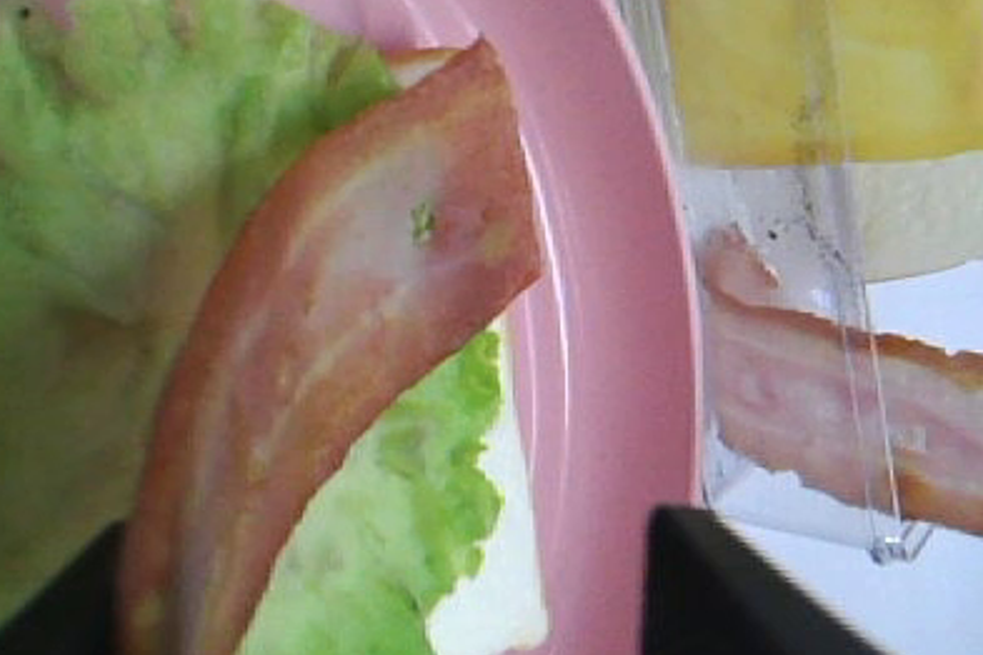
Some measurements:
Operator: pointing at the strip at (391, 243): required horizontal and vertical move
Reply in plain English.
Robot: Pointing the fingers straight at the strip at (391, 243) calls for a shift of 0 millimetres to the left and 14 millimetres up.
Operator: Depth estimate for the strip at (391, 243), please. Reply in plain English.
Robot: The z-distance from the camera to the strip at (391, 243) is 176 millimetres.
